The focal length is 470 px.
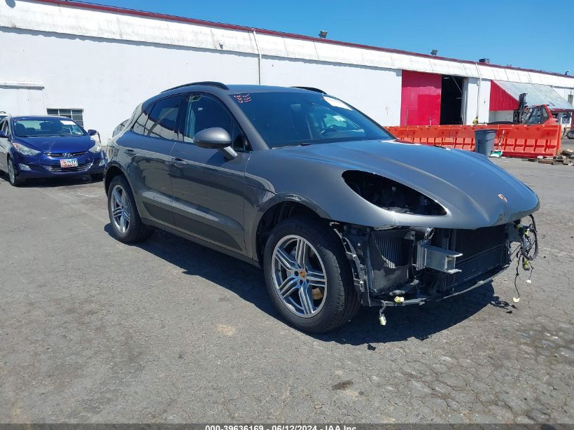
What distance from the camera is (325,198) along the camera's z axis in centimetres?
307

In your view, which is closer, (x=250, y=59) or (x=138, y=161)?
(x=138, y=161)

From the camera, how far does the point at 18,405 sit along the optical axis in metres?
2.58

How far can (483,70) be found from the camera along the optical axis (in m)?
40.3

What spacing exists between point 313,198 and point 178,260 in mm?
2441

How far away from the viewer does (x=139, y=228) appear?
549 centimetres

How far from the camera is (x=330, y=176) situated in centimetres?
314

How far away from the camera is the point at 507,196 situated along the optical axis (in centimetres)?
326

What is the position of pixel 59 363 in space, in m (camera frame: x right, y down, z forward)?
(-1.45, 0.95, 3.02)

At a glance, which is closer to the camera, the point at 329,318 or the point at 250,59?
the point at 329,318

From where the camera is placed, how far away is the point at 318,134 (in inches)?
162

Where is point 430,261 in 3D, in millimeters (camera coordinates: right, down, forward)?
(878, 285, 2906)

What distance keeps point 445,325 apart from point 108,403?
233 cm

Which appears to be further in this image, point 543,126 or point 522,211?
point 543,126

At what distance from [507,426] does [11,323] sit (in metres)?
3.42

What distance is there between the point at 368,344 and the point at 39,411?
2.00m

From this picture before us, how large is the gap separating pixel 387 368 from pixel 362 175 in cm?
124

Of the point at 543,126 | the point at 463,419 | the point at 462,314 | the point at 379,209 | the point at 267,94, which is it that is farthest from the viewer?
the point at 543,126

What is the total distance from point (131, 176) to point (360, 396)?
12.0 feet

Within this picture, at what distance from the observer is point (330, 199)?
3.04 metres

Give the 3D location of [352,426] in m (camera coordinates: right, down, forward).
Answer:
(0.33, 1.07, 2.40)

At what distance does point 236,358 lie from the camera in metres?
3.04

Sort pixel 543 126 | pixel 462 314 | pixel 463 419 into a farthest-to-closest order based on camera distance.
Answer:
pixel 543 126
pixel 462 314
pixel 463 419
